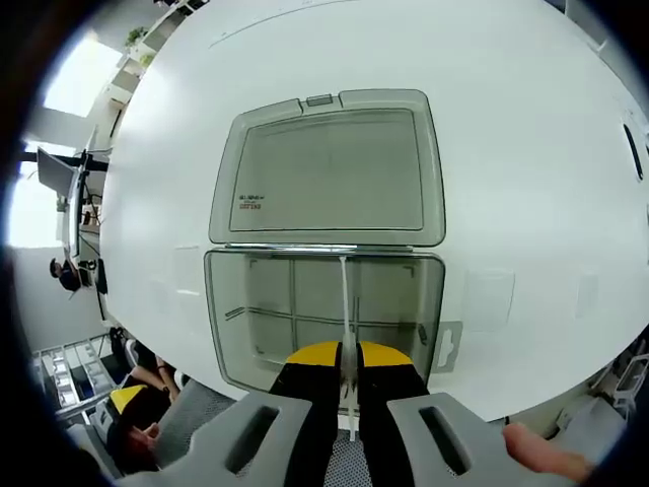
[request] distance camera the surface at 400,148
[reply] 13.2 centimeters
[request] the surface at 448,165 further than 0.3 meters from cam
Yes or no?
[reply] no
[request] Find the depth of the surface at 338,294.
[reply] 16.4 centimeters
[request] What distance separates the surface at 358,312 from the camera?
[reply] 16.2 centimeters
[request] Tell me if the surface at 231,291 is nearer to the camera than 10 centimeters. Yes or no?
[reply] no
